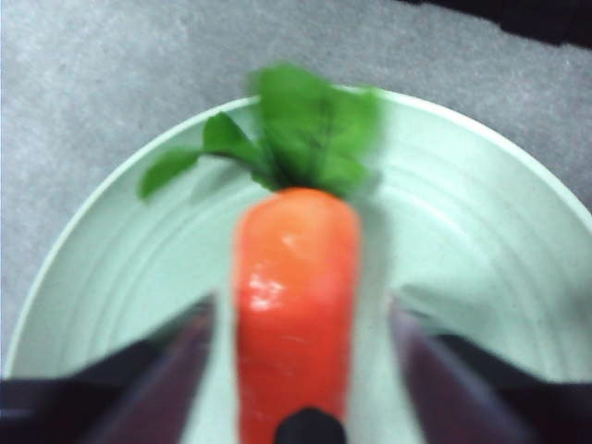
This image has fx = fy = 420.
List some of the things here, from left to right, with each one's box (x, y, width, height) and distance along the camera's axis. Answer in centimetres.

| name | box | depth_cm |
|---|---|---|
| light green plate | [7, 92, 585, 352] | 14.4 |
| orange toy carrot | [140, 65, 238, 379] | 11.1 |

